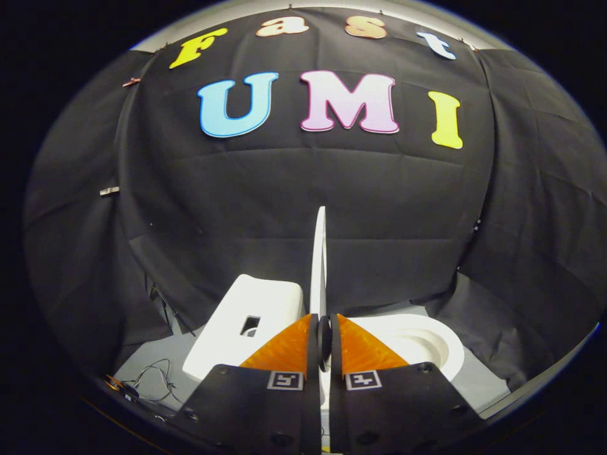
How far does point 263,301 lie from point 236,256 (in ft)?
1.635

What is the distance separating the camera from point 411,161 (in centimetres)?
71.5

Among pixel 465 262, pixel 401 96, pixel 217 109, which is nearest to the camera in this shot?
pixel 401 96

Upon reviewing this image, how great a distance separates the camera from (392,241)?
2.912 feet

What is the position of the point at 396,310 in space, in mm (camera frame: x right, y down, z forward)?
(620, 658, 1179)

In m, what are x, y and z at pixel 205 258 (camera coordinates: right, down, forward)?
(-0.515, 0.178, 0.966)

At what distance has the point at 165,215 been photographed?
86.0 cm

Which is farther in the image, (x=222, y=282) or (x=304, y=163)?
(x=222, y=282)

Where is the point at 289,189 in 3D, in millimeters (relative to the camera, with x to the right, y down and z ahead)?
(-59, -173, 806)

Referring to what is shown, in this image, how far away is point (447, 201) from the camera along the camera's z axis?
77.5cm

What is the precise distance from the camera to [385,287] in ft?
3.379

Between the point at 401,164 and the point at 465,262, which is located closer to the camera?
the point at 401,164

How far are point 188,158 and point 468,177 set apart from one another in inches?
51.32

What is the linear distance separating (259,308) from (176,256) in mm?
779

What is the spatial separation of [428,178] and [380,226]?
0.333 metres

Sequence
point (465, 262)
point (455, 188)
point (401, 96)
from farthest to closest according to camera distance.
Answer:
1. point (465, 262)
2. point (455, 188)
3. point (401, 96)

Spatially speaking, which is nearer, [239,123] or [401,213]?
[239,123]

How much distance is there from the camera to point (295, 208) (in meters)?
0.842

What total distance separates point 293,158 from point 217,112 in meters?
0.427

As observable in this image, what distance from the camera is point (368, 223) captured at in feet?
2.799

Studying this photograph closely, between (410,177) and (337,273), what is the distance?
63.0cm

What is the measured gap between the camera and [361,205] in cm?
81.9

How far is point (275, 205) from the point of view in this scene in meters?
0.838
